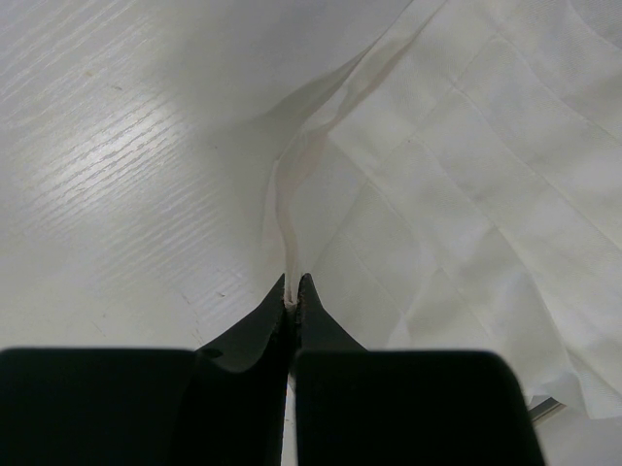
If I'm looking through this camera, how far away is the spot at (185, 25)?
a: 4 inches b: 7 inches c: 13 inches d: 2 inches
b
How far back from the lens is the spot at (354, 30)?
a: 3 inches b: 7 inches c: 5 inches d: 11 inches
b
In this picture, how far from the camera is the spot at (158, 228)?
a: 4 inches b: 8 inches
b
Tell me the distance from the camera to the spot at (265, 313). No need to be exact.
4 inches
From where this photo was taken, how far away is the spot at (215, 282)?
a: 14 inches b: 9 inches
b
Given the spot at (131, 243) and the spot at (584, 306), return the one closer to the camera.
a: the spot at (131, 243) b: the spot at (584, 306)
a
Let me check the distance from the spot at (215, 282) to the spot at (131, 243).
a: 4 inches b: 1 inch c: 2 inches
c
